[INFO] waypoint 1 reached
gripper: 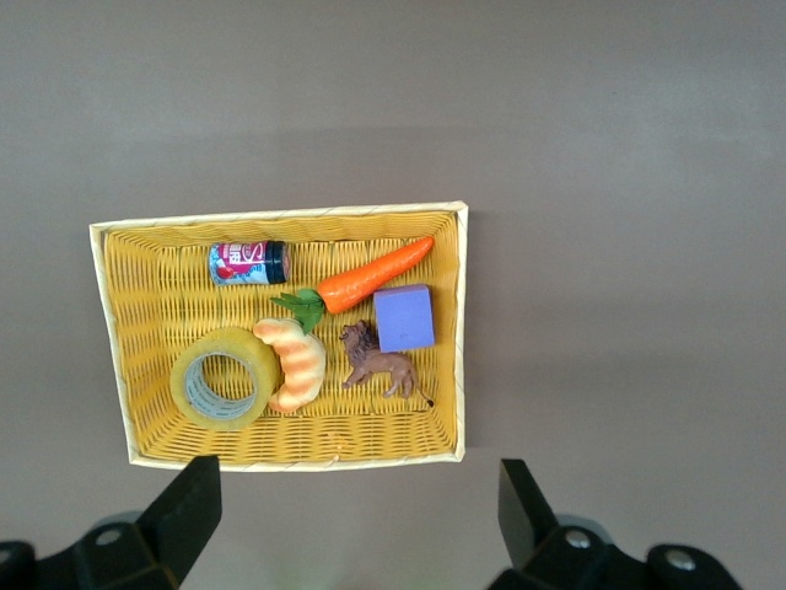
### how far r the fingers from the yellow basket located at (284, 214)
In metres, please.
0.367 metres

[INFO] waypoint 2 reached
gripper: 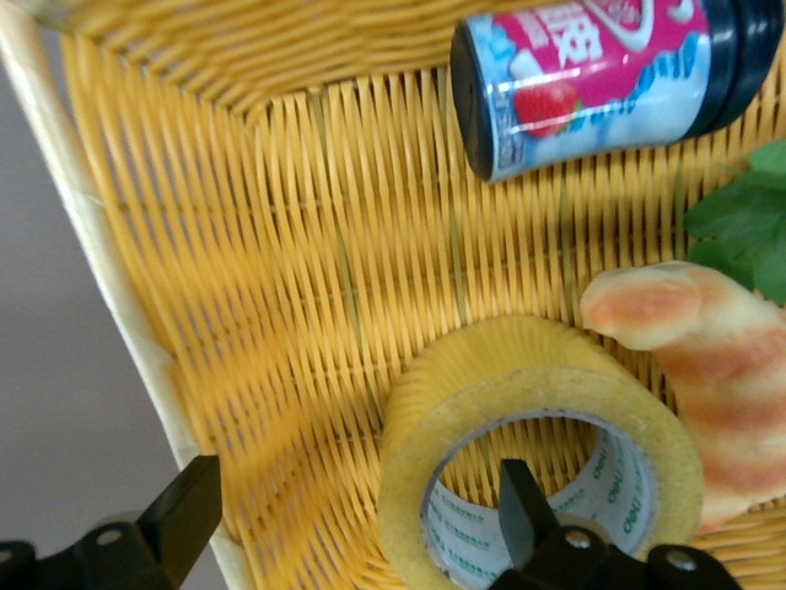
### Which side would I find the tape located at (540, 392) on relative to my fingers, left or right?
right

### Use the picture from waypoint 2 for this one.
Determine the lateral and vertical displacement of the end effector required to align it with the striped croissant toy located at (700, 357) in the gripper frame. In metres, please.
right by 0.118 metres, then up by 0.038 metres

